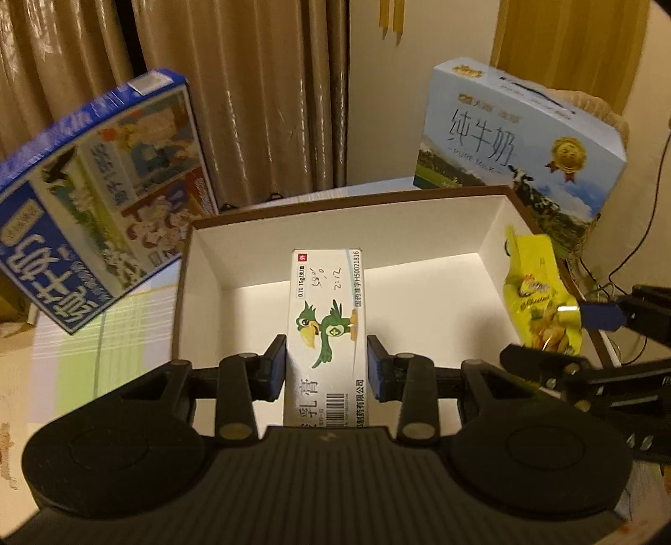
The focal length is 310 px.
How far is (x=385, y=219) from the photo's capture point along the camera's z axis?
12.35 inches

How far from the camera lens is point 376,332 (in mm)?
329

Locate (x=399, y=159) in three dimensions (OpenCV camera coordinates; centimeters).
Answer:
(21.3, -31.6, 87.5)

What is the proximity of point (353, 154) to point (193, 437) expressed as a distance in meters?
1.328

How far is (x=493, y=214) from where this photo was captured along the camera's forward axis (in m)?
0.332

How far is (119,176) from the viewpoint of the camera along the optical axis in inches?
10.32

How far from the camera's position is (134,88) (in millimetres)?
246

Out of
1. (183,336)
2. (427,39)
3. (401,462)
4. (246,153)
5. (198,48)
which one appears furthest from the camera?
(246,153)

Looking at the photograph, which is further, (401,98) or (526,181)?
(401,98)

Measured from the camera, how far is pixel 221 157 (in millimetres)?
1299

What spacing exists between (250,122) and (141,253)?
1.069 meters

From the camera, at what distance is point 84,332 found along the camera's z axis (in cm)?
31.9

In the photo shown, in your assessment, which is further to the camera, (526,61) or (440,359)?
(526,61)

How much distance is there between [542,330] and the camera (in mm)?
149

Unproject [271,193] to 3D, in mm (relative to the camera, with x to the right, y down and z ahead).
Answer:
(-288, -375, 1563)

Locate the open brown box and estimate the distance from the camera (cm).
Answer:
(495, 234), 34.5 cm

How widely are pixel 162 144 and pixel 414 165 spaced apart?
0.674 m

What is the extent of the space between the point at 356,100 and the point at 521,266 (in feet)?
3.626

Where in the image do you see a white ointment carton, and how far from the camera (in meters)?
(326,330), 0.145 meters
